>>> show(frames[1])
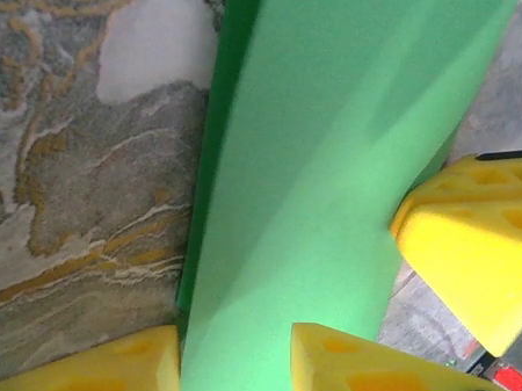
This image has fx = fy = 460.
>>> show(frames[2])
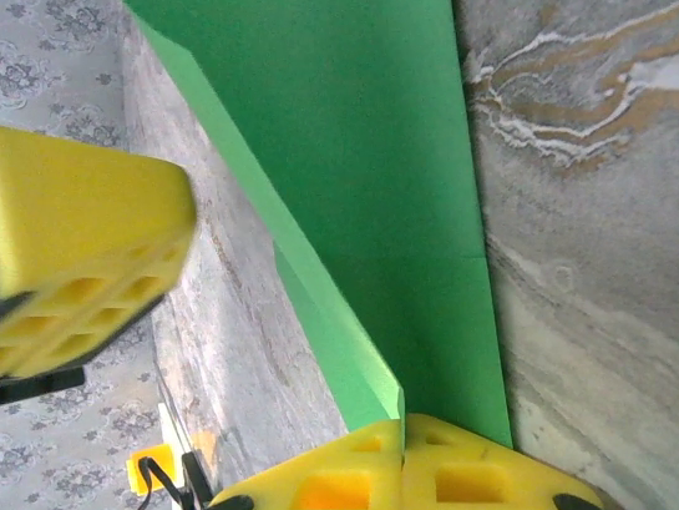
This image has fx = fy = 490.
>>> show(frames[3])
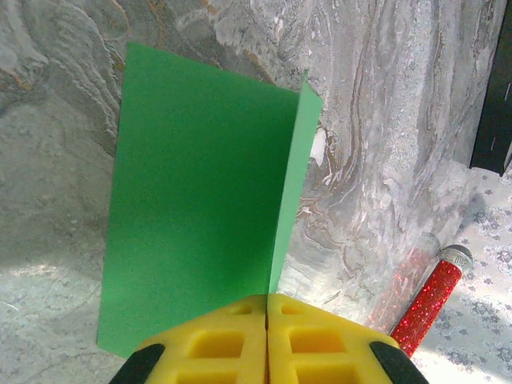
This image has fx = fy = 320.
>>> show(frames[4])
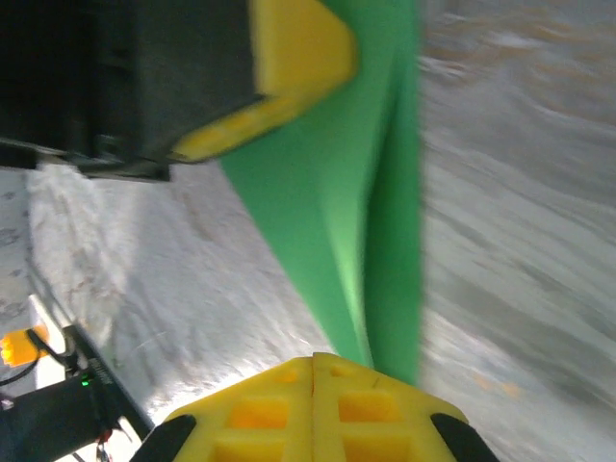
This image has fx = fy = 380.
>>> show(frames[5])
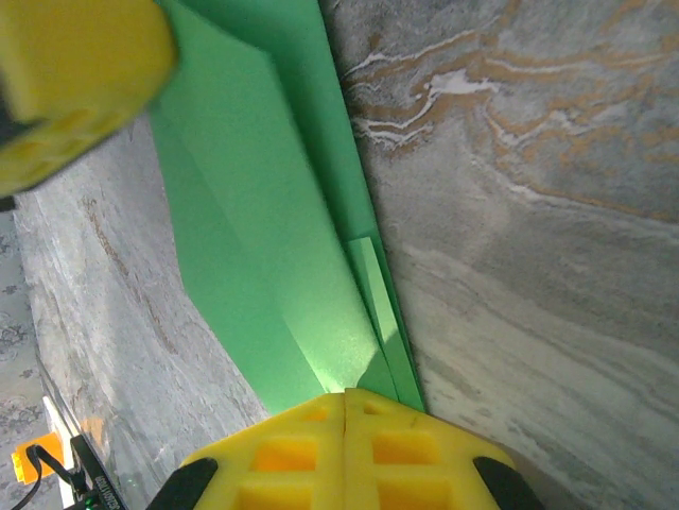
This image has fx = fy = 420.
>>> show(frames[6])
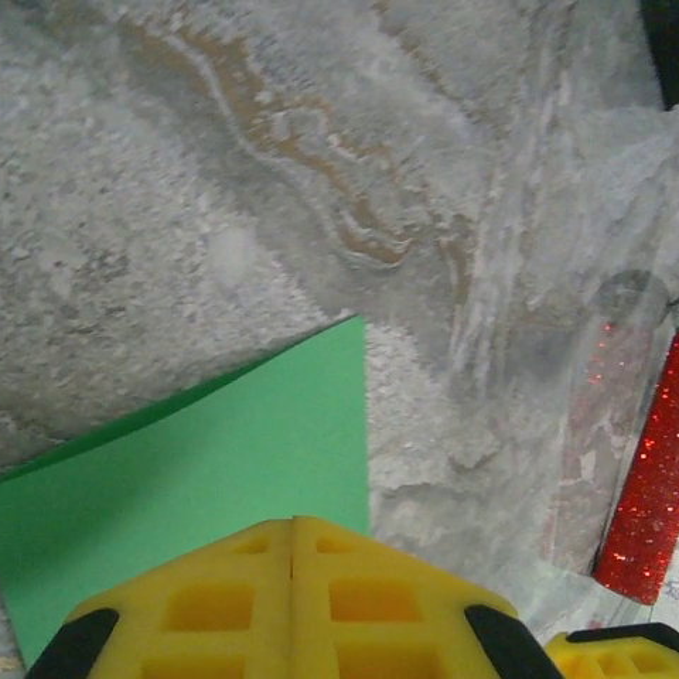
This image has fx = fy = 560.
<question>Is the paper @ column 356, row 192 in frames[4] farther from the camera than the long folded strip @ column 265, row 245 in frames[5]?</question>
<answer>yes</answer>
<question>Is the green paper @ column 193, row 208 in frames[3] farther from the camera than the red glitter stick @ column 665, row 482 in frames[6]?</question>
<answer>no</answer>
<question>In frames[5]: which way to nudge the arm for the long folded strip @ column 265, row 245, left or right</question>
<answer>left</answer>
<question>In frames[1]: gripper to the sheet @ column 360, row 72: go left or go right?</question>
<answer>right</answer>
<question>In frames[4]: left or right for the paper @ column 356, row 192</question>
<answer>right</answer>
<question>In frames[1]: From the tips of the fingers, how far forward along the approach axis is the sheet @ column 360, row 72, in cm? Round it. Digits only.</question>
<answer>2</answer>
